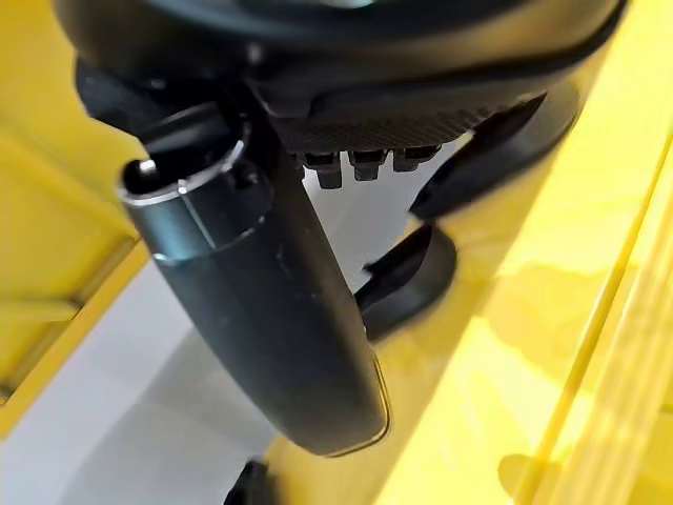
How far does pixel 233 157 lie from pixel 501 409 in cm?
19.9

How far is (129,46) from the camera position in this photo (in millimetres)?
47

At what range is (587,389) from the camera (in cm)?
15.9

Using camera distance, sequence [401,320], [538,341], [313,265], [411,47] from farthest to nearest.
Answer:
[401,320]
[538,341]
[313,265]
[411,47]

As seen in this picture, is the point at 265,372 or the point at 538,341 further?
the point at 538,341

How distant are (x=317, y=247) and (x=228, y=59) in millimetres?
36

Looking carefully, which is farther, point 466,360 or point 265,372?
point 466,360

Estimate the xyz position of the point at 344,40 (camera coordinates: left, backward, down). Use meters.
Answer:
(-0.001, -0.044, -0.031)

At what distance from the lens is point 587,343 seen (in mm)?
165

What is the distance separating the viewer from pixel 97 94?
5.2 cm

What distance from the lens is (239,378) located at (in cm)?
7.4

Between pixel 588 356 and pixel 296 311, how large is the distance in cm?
17.4

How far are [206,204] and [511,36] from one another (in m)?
0.053

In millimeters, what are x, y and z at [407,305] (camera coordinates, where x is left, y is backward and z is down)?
(-75, -331, 46)

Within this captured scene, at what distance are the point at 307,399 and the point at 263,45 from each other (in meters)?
0.072

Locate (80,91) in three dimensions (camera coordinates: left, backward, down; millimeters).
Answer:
(42, -52, -28)

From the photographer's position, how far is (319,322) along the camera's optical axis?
70 mm

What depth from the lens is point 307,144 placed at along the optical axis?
71 mm

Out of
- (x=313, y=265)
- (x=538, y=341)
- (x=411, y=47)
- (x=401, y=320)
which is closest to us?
(x=411, y=47)

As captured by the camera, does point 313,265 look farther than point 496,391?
No

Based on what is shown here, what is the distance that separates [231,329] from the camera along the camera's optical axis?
0.211 ft

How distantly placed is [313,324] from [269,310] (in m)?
0.011

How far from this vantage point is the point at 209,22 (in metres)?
0.044
